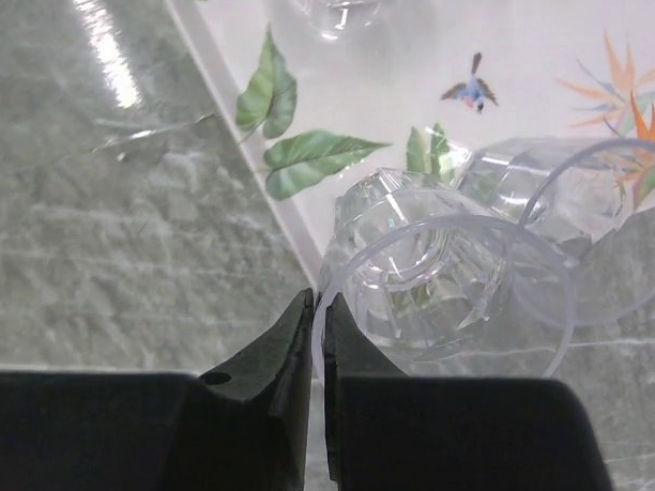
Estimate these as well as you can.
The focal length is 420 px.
Work out which of the spot at pixel <623, 459> and the spot at pixel <6, 266> is closer to the camera.
The spot at pixel <6, 266> sits closer.
Need depth of the spot at pixel <216, 319> from the camera.
I'd say 10.8 inches.
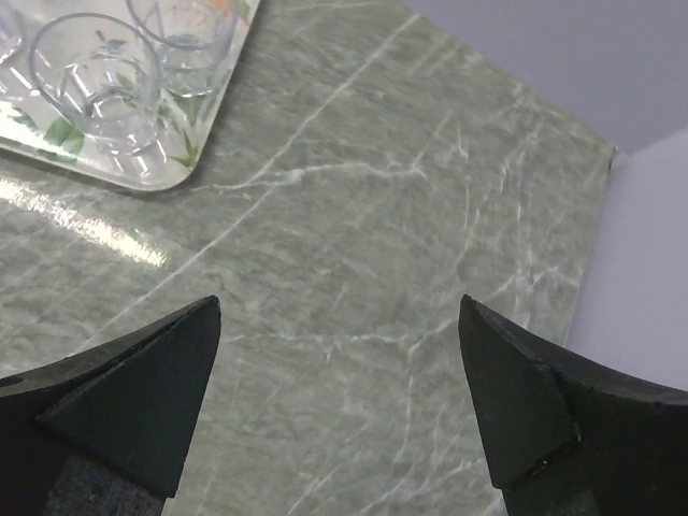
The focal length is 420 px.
Work out which of the spot at pixel <83, 58> and the spot at pixel <590, 70> is closer to the camera.
The spot at pixel <83, 58> sits closer.
Need depth of the spot at pixel <319, 289> from the camera.
I'd say 16.5 inches.
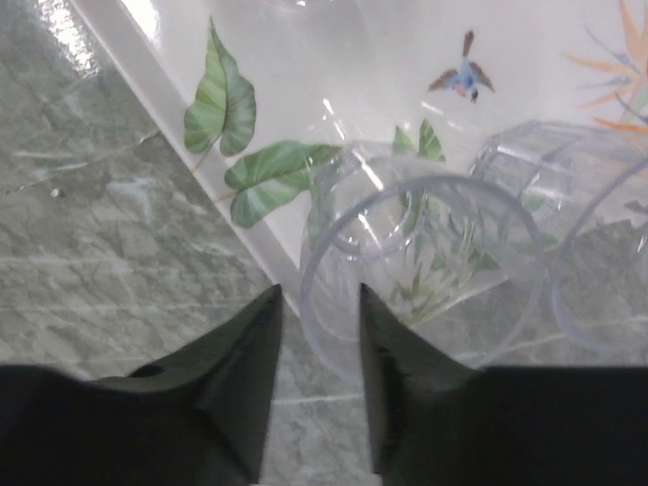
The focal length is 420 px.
Need depth of the spot at pixel <24, 158> from the camera.
I'd say 7.5 inches.
